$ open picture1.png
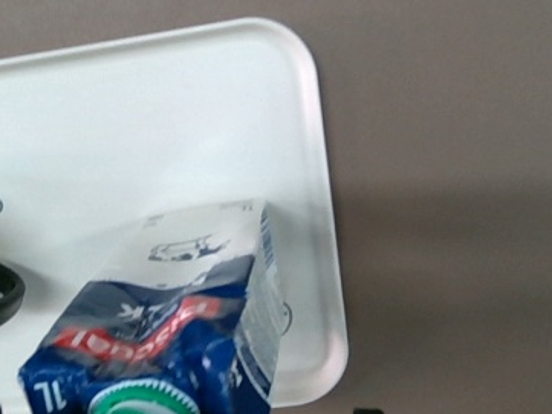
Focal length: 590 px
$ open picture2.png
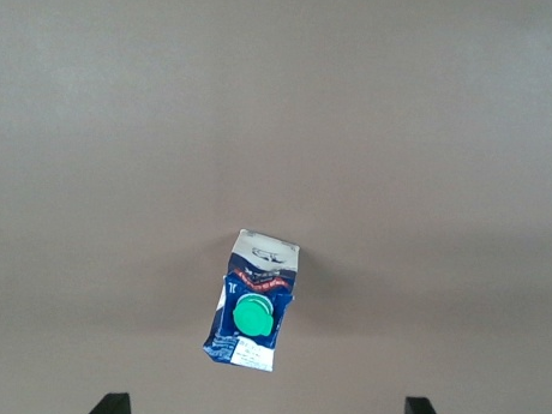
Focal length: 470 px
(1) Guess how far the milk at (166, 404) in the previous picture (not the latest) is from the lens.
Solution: about 14.7 centimeters
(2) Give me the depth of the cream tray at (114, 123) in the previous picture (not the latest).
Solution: about 32.5 centimeters
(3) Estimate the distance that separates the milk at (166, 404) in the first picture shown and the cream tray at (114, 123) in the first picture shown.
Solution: about 21.3 centimeters
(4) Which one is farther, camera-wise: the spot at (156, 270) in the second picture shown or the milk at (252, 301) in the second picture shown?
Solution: the spot at (156, 270) in the second picture shown
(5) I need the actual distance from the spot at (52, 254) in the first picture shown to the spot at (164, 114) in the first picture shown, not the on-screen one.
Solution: about 10.7 centimeters
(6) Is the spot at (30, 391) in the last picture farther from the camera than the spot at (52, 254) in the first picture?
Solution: yes
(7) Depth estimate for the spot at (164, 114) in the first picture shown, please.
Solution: about 32.5 centimeters
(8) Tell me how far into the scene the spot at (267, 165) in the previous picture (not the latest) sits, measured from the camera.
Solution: about 33.1 centimeters
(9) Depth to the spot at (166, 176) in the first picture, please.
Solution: about 33.1 centimeters
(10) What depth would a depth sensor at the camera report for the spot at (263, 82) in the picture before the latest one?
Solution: about 32.1 centimeters
